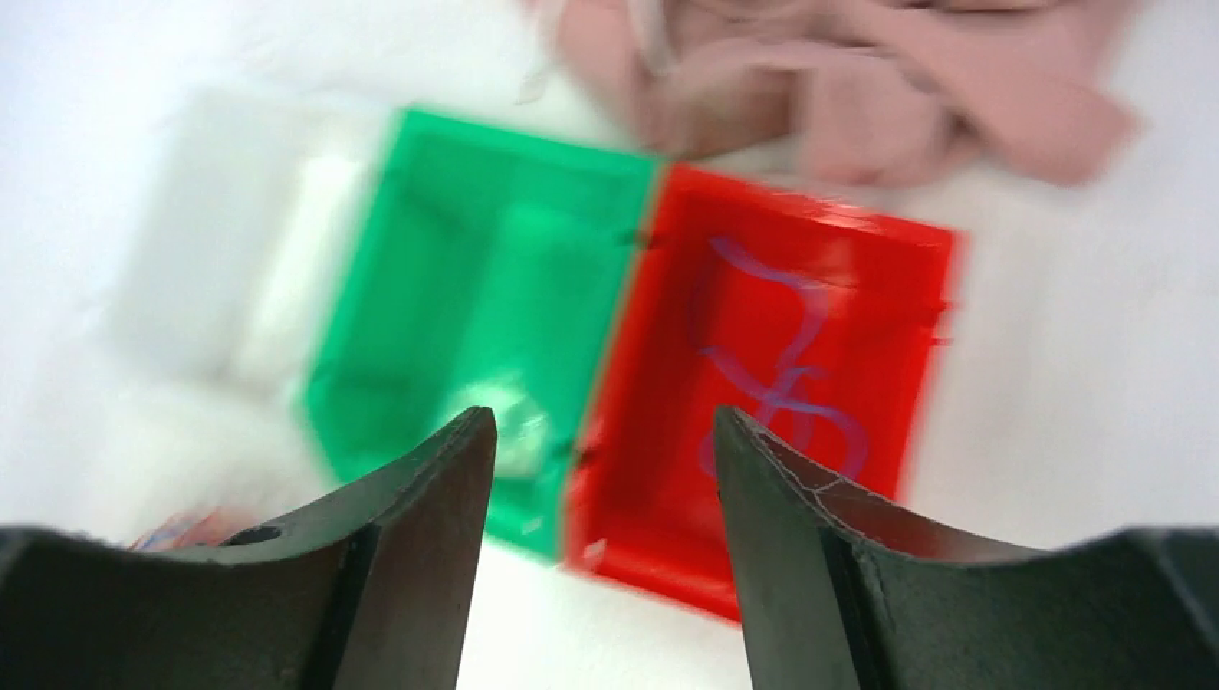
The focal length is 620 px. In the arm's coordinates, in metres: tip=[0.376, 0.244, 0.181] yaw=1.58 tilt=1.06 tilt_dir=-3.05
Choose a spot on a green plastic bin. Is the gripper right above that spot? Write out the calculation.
Green plastic bin: at (476, 308)
Spot straight below the gripper: (650, 434)
Offset right in the picture ≈ -0.094 m
Offset up in the picture ≈ 0.068 m
Picture right, in the arm's axes = (cos(yaw), sin(yaw)) = (cos(1.58), sin(1.58)) = (-0.009, 1.000)
Picture up, in the arm's axes = (-sin(yaw), cos(yaw)) = (-1.000, -0.009)
Move = offset right * picture right + offset up * picture up = -0.094 * (-0.009, 1.000) + 0.068 * (-1.000, -0.009) = (-0.067, -0.095) m
Goal = tip + move = (0.376, 0.244) + (-0.067, -0.095) = (0.309, 0.149) m
Distance to move = sqrt((-0.067)^2 + (-0.095)^2) = 0.116 m
Lined up (within 0.02 m)? 0.116 >= 0.02, so no
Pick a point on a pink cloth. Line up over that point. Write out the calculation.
Pink cloth: at (912, 85)
Spot straight below the gripper: (650, 434)
Offset right in the picture ≈ 0.117 m
Offset up in the picture ≈ 0.146 m
Picture right, in the arm's axes = (cos(yaw), sin(yaw)) = (cos(1.58), sin(1.58)) = (-0.009, 1.000)
Picture up, in the arm's axes = (-sin(yaw), cos(yaw)) = (-1.000, -0.009)
Move = offset right * picture right + offset up * picture up = 0.117 * (-0.009, 1.000) + 0.146 * (-1.000, -0.009) = (-0.147, 0.116) m
Goal = tip + move = (0.376, 0.244) + (-0.147, 0.116) = (0.229, 0.360) m
Distance to move = sqrt((-0.147)^2 + 0.116^2) = 0.187 m
Lined up before moving (within 0.02 m)? 0.187 >= 0.02, so no
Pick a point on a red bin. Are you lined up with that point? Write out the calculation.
Red bin: at (785, 302)
Spot straight below the gripper: (650, 434)
Offset right in the picture ≈ 0.068 m
Offset up in the picture ≈ 0.065 m
Picture right, in the arm's axes = (cos(yaw), sin(yaw)) = (cos(1.58), sin(1.58)) = (-0.009, 1.000)
Picture up, in the arm's axes = (-sin(yaw), cos(yaw)) = (-1.000, -0.009)
Move = offset right * picture right + offset up * picture up = 0.068 * (-0.009, 1.000) + 0.065 * (-1.000, -0.009) = (-0.066, 0.067) m
Goal = tip + move = (0.376, 0.244) + (-0.066, 0.067) = (0.310, 0.311) m
Distance to move = sqrt((-0.066)^2 + 0.067^2) = 0.094 m
Lined up (within 0.02 m)? 0.094 >= 0.02, so no
